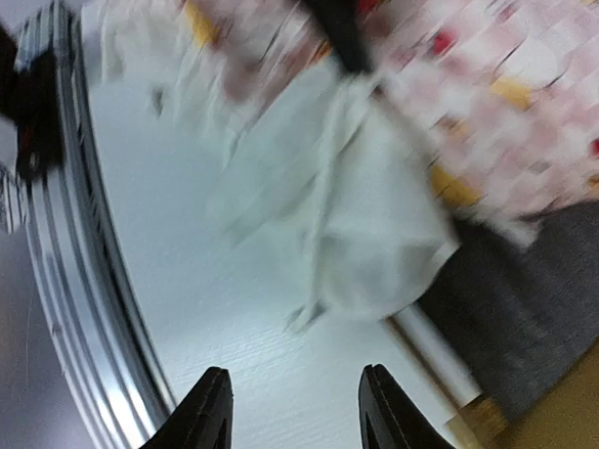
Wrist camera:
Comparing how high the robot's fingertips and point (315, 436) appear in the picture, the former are higher.
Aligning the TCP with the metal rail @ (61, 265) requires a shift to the left.
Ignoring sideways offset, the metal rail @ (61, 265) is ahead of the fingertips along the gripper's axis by 0.21 metres.
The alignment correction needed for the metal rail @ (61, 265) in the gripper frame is 0.26 metres left and 0.12 metres down.
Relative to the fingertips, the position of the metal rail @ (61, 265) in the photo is higher.
